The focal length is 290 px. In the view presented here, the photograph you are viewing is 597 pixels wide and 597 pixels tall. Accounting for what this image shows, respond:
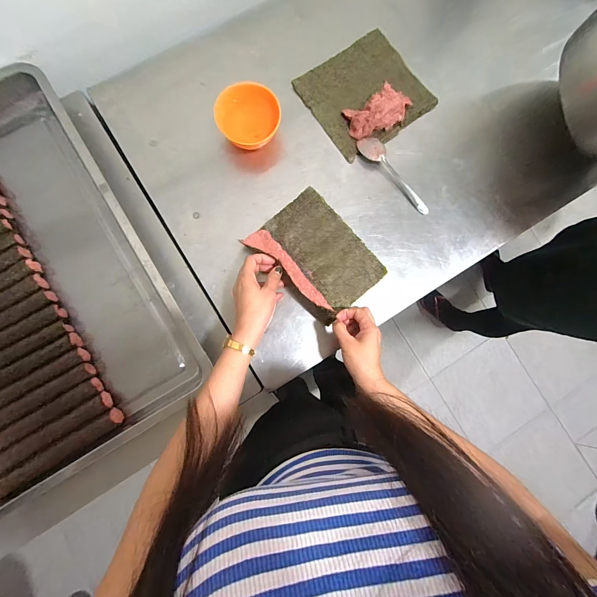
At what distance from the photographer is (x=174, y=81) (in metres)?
0.511

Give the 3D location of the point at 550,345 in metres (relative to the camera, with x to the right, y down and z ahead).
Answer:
(1.117, 0.206, 1.303)

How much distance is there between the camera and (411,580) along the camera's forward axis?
147mm

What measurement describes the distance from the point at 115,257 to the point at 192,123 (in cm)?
26.6

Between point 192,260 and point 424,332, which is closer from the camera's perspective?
point 192,260

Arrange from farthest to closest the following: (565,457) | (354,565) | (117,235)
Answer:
(565,457) → (117,235) → (354,565)

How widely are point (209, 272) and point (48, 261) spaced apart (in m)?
0.278

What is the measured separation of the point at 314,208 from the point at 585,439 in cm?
165.6

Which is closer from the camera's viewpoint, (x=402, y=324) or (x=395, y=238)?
(x=395, y=238)

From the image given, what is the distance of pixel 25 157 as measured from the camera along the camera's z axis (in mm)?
487

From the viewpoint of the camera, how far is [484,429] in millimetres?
1283

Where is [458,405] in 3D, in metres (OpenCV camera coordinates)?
(0.700, 0.468, 1.287)

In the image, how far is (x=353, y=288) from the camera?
49.9 centimetres

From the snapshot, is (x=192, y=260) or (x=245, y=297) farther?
(x=192, y=260)

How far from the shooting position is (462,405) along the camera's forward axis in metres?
1.288

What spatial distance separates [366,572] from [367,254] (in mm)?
423

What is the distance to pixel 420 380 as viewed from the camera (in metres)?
1.300

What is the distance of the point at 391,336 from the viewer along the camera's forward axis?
4.167 feet

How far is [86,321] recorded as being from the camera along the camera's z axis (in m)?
0.500

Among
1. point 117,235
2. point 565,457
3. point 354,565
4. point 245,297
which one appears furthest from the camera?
point 565,457

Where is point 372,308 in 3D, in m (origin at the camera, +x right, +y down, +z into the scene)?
(0.122, 0.016, 0.486)

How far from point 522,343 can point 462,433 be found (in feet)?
1.570

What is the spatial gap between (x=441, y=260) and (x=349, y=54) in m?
0.408
